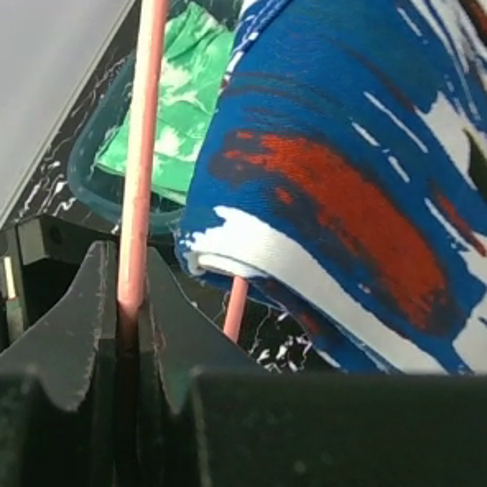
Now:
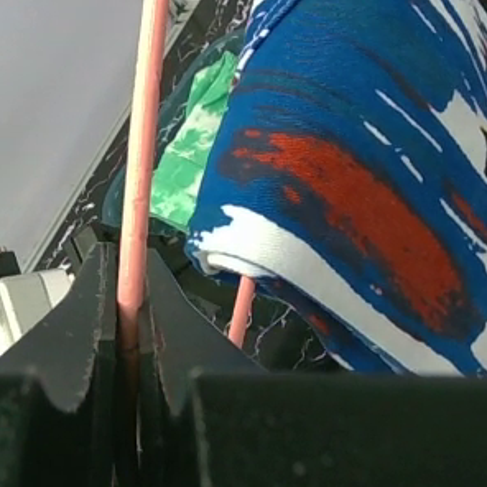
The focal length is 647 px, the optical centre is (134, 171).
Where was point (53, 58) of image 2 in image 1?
[14, 11]
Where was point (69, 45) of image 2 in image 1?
out of view
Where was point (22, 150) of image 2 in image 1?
out of view
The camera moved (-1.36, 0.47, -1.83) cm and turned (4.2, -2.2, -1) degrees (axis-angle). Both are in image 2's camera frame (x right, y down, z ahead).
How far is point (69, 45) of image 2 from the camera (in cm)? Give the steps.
Match in image 1: out of view, so can't triangulate
Depth by eye ~ 110.9 cm
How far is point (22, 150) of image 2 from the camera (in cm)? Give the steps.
Match in image 1: out of view, so can't triangulate
Depth by eye ~ 107.1 cm
